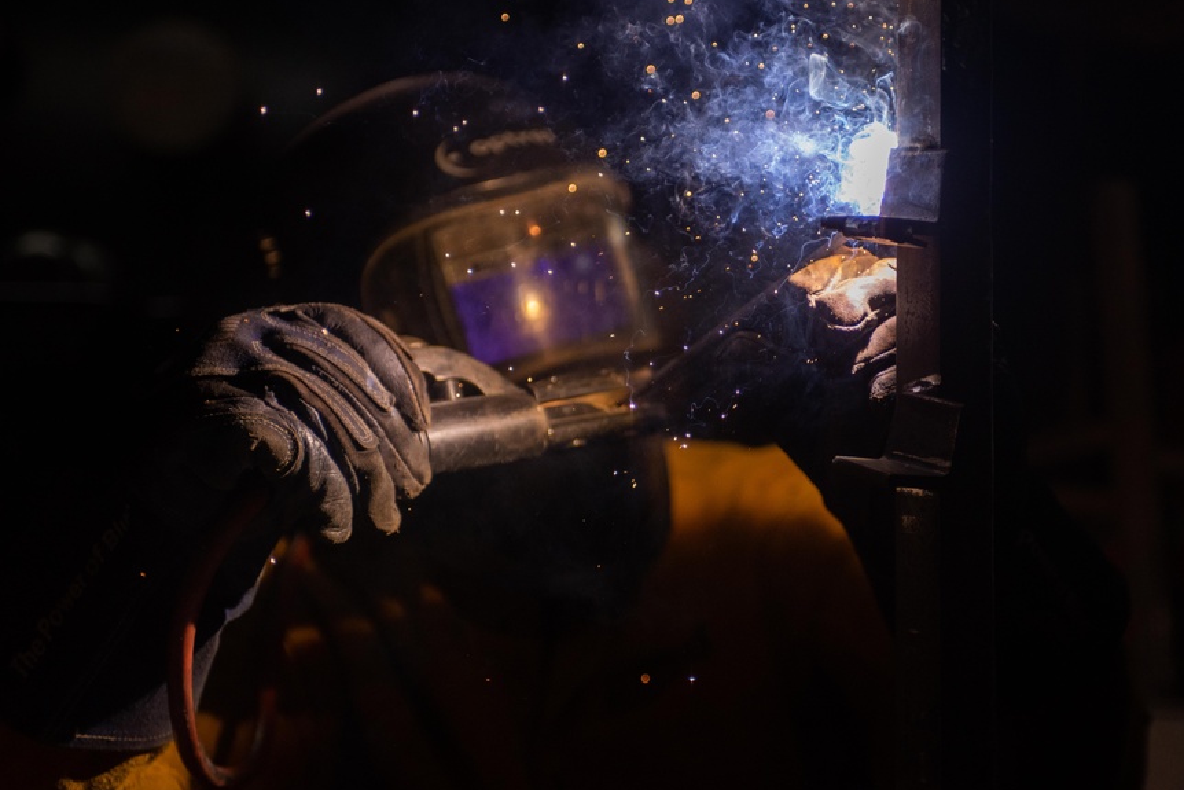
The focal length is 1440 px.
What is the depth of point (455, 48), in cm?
79.2
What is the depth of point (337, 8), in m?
0.843
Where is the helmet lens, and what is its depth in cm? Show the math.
Pixel: (514, 276)
Edges: (363, 287), (632, 271)
Size in pixels = √((632 - 363)² + (287 - 271)²) = 269 px
Real size ≈ 15.0 cm
Depth = focal length · real size / size in pixels = 1440 · 15.0 / 269 = 80.3 cm
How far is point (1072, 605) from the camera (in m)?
0.872
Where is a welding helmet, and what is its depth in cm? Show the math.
Pixel: (493, 296)
Edges: (390, 85), (617, 609)
Size in pixels = √((617 - 390)² + (609 - 85)²) = 571 px
Real size ≈ 31.9 cm
Depth = focal length · real size / size in pixels = 1440 · 31.9 / 571 = 80.4 cm
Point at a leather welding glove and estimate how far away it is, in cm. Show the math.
Pixel: (306, 415)
Edges: (188, 393), (425, 437)
Size in pixels = √((425 - 188)² + (437 - 393)²) = 241 px
Real size ≈ 12.6 cm
Depth = focal length · real size / size in pixels = 1440 · 12.6 / 241 = 75.3 cm
